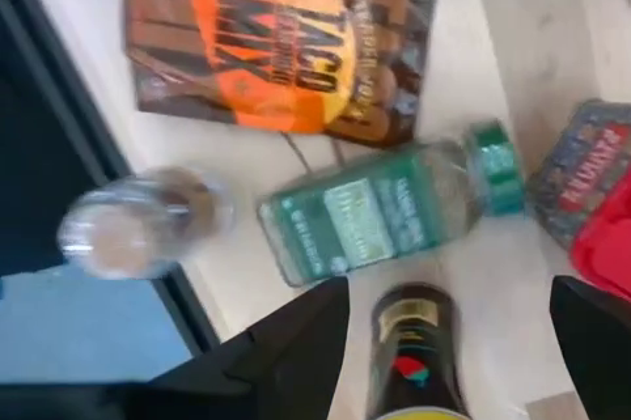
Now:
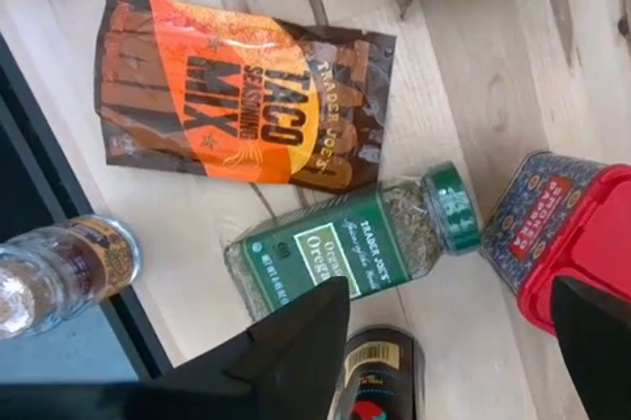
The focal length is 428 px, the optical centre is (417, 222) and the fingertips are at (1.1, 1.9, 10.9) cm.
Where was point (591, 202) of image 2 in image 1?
out of view
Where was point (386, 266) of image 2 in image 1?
[422, 226]
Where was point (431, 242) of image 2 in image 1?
[469, 203]
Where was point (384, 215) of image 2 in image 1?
[420, 174]
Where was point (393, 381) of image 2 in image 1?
[432, 337]
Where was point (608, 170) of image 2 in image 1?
out of view
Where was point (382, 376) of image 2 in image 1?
[422, 332]
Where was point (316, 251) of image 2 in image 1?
[347, 209]
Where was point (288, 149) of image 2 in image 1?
[322, 97]
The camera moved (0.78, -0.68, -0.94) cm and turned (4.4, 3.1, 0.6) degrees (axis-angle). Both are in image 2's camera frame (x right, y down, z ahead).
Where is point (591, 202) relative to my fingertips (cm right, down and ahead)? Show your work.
Match in image 1: out of view, so can't triangulate
Estimated depth ≈ 14.5 cm
Right of the camera = (x - centre x) * depth / focal length = (591 - 417) * 14.5 / 428 = 5.9 cm
Down from the camera = (y - centre y) * depth / focal length = (202 - 222) * 14.5 / 428 = -0.7 cm
From the fingertips = (right, down, depth) - fingertips = (5.9, -0.7, 14.5) - (1.1, 1.9, 10.9) = (4.8, -2.6, 3.6) cm
If I closed now, would that point be between the fingertips? no
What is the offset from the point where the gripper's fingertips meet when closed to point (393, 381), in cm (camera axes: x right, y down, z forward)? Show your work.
Match in image 1: (432, 337)
Lens distortion: small
With the camera's turn undone = (432, 337) rotated by (-4.4, -3.1, -0.6) degrees = (410, 373)
Shift in x = 410 - 393 = 17 px
Pixels from centre = 410 - 417 = -7 px
Depth = (focal length * move right - pixels from centre * move ahead) / shift = (428 * 0.78 - (-7) * (-0.94)) / 17 = (333.84 - 6.58) / 17 = 327.26 / 17 = 19.3 cm
Right of the camera = (x - centre x) * depth / focal length = (393 - 417) * 19.3 / 428 = -1.1 cm
Down from the camera = (y - centre y) * depth / focal length = (381 - 222) * 19.3 / 428 = 7.2 cm
From the fingertips = (right, down, depth) - fingertips = (-1.1, 7.2, 19.3) - (1.1, 1.9, 10.9) = (-2.2, 5.3, 8.4) cm
If I closed now, would that point be between the fingertips? no
